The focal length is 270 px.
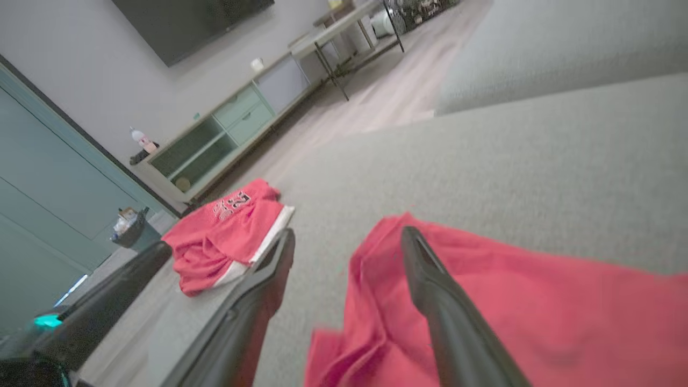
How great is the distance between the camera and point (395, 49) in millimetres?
2465

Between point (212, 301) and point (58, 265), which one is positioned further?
point (58, 265)

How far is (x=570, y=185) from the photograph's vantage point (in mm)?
172

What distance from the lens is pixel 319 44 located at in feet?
6.06

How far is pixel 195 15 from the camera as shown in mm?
2015

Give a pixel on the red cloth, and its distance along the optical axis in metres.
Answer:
[510, 301], 0.105 metres

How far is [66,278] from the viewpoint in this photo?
2.35 meters

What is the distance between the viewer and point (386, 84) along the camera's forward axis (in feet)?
6.06

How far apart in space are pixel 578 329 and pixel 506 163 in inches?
6.52

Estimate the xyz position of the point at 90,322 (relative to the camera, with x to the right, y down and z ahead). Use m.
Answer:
(-0.145, 0.061, 0.144)

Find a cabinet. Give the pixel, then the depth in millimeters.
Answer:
(215, 135), 2060 millimeters

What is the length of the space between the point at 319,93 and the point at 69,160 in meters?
2.38

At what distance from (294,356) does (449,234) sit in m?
0.15

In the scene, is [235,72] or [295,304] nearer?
[295,304]

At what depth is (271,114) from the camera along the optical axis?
2246mm

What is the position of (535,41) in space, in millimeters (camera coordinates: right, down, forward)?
(303, -276, 402)

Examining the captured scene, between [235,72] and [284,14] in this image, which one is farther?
[284,14]

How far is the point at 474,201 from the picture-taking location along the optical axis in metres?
0.21

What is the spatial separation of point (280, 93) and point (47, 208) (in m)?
2.25
